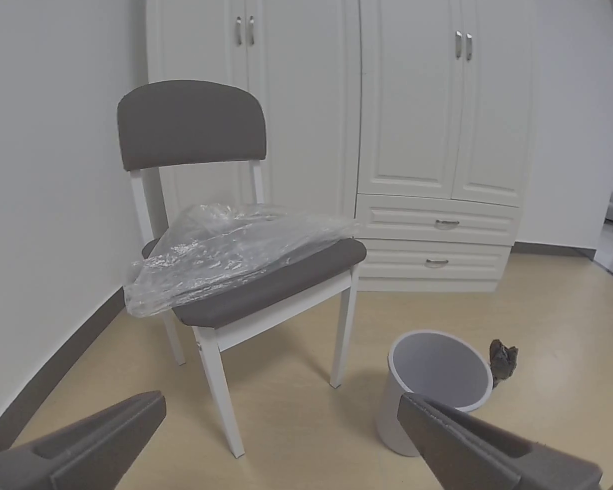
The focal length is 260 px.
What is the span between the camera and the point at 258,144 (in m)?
0.694

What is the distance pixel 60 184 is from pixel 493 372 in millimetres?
1490

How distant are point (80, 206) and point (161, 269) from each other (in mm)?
773

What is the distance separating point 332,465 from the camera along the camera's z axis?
463mm

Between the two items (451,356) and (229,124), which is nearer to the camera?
(451,356)

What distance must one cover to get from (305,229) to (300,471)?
0.527m

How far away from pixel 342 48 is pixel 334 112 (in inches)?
9.26

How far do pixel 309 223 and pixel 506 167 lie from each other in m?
1.007

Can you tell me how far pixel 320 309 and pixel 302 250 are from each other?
0.673m

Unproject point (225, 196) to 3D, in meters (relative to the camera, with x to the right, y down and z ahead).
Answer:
(-0.318, -0.198, 0.998)

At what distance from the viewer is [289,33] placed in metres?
0.770

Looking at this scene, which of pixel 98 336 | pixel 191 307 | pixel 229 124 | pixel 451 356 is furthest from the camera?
pixel 98 336

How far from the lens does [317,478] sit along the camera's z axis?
1.426 ft

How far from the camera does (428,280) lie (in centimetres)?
114.5

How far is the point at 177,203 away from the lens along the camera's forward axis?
3.300 feet

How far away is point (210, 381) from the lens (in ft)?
1.184

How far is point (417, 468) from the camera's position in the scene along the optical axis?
0.449 m

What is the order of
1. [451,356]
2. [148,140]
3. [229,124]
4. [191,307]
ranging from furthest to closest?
[229,124]
[451,356]
[148,140]
[191,307]

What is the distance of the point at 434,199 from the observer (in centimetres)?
99.4

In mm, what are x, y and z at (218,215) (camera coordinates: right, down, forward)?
(-180, -64, 517)

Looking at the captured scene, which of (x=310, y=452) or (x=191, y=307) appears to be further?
(x=310, y=452)

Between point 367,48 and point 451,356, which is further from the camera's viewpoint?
point 367,48

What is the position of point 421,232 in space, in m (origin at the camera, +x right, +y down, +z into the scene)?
(0.481, -0.058, 1.049)
